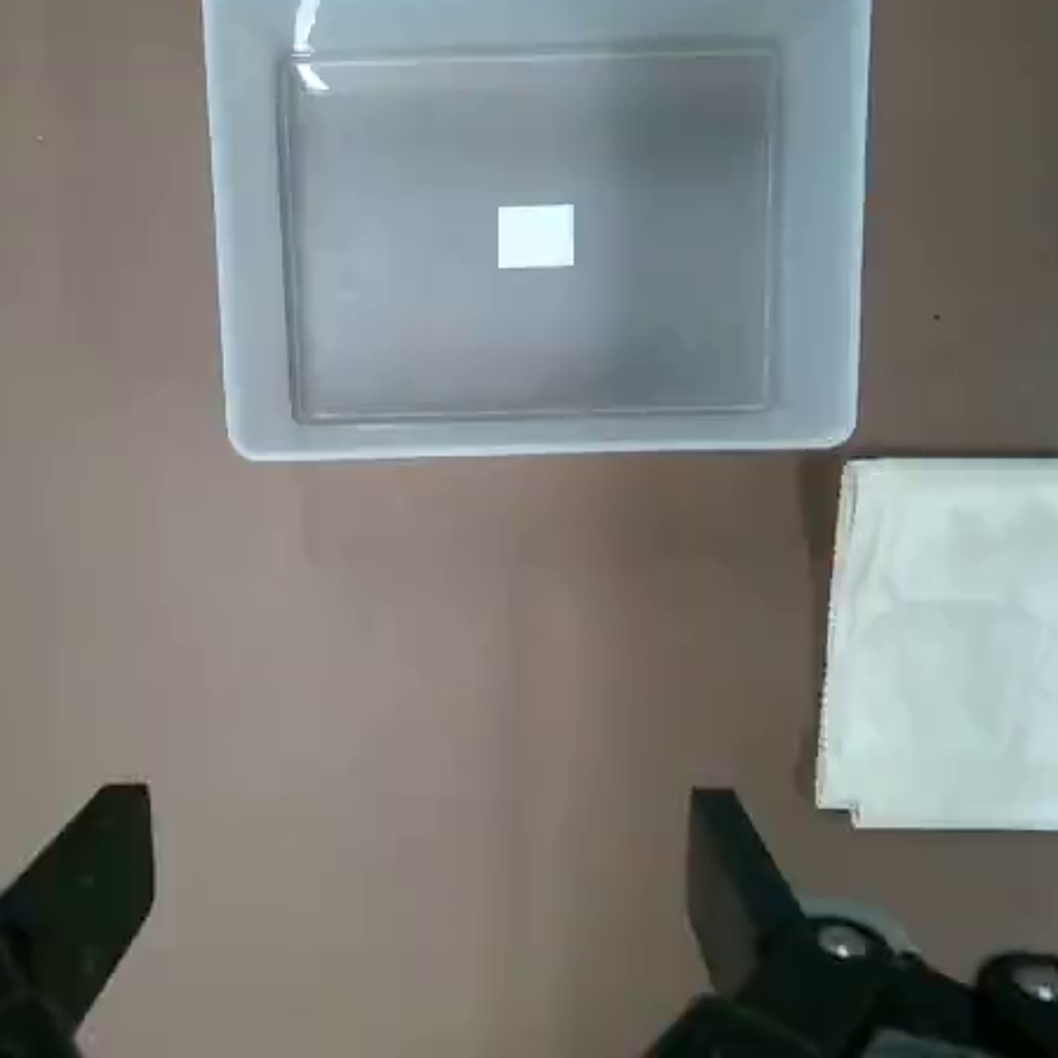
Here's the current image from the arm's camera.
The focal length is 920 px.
<question>The small white label — how wide is it in reality in centimetres?</question>
<answer>4.4 cm.</answer>
<question>Tell me the distance from the viewpoint to the small white label. Answer in centimetres.</question>
<answer>55.3 cm.</answer>
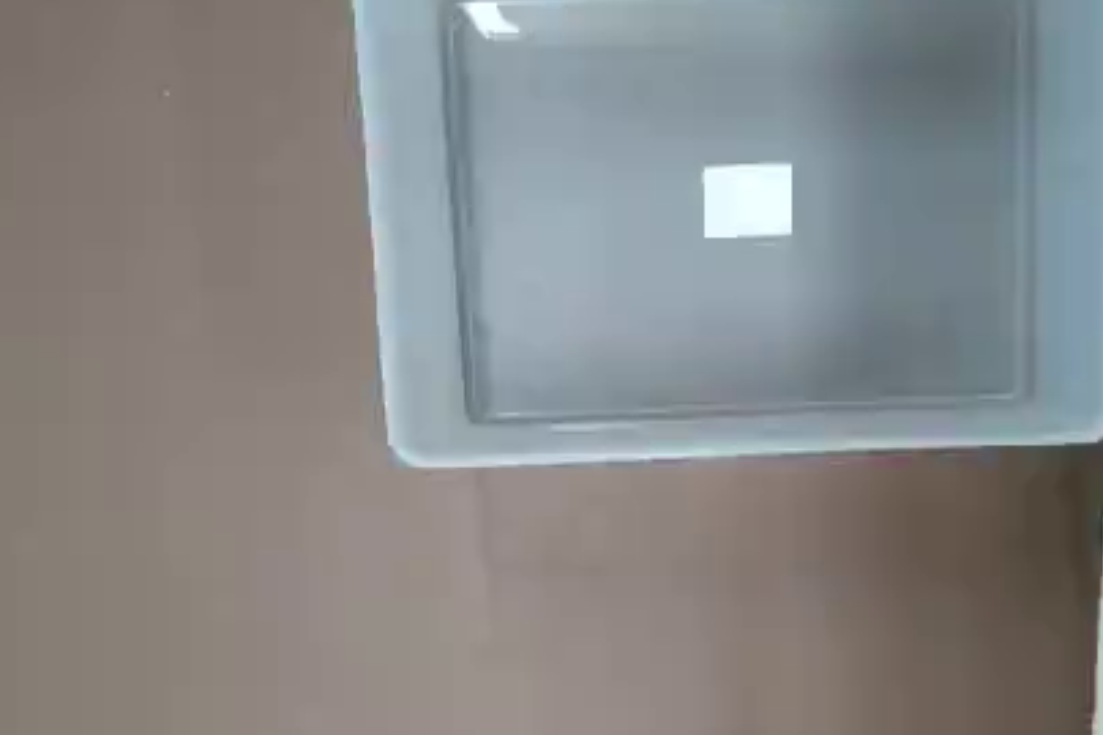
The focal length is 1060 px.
<question>Tell me the distance from the viewpoint to the small white label. Answer in centimetres.</question>
<answer>54.9 cm.</answer>
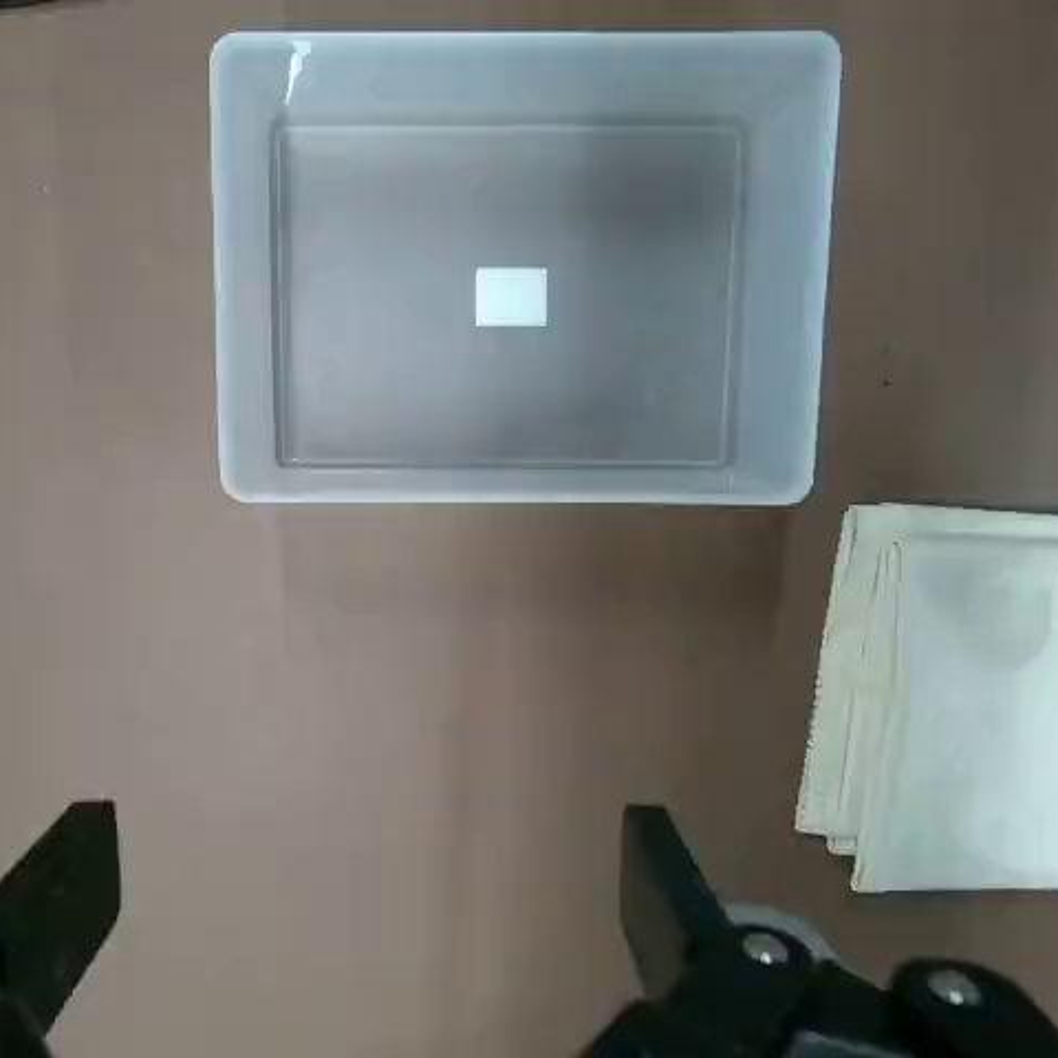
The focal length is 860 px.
<question>Tell me the distance from the viewpoint to the small white label. Answer in centimetres.</question>
<answer>55.1 cm.</answer>
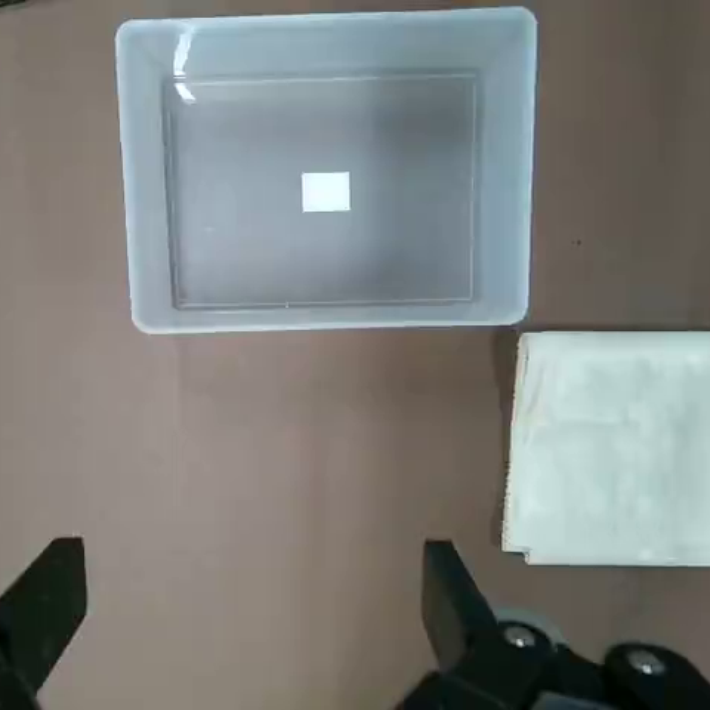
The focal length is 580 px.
<question>Tell me the distance from the viewpoint to the small white label. Answer in centimetres.</question>
<answer>55.3 cm.</answer>
